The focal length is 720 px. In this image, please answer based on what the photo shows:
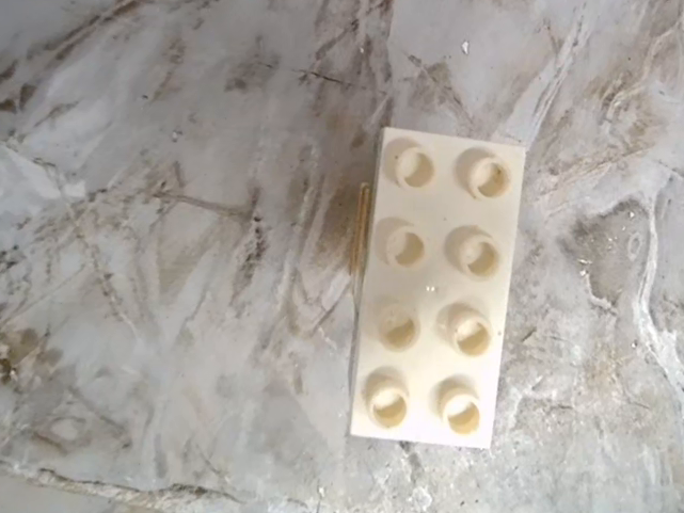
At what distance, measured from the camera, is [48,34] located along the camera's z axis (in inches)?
9.61

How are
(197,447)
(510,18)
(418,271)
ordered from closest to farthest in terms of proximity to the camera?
(418,271) < (510,18) < (197,447)

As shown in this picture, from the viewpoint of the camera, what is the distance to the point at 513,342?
25.9cm

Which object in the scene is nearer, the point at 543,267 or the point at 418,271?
the point at 418,271

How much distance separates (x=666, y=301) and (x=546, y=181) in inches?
2.44

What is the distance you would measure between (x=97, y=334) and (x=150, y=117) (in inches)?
2.78

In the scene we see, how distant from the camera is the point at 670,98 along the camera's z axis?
9.70 inches

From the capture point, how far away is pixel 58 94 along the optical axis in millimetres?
247

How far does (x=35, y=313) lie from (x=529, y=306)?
0.169 m

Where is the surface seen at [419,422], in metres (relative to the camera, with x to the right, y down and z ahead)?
(0.018, 0.033, 0.159)

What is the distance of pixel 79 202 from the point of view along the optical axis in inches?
9.93

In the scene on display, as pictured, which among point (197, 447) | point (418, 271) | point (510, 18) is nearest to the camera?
point (418, 271)

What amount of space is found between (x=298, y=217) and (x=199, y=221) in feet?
0.110

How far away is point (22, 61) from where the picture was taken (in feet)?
0.805

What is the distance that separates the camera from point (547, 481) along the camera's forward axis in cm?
26.7

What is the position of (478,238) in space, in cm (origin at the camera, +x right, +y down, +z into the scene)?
(3.0, -0.4, 15.2)

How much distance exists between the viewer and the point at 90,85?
9.70 inches

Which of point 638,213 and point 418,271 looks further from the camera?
point 638,213

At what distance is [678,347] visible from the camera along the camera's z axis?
0.853ft

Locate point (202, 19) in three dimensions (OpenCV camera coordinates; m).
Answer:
(-0.046, -0.076, 0.243)

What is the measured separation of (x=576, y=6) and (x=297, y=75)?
0.335ft

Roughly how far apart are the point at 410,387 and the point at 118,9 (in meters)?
0.161

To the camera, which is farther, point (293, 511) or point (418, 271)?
point (293, 511)
